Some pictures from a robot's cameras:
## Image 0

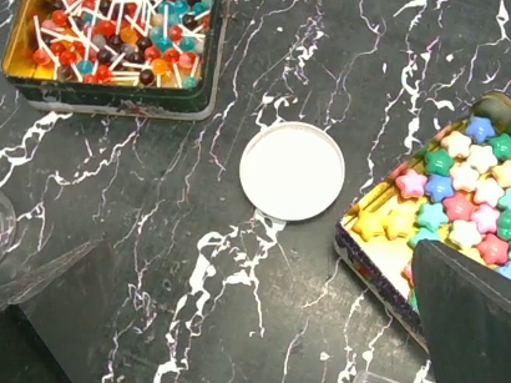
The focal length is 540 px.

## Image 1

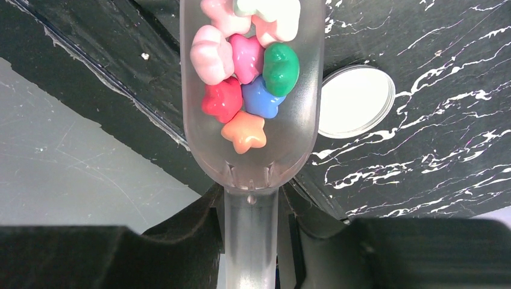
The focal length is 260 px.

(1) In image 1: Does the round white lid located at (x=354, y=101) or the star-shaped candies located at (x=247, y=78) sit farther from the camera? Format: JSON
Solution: {"answer": "round white lid"}
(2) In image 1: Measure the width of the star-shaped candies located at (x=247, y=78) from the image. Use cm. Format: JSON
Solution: {"answer_cm": 1.2}
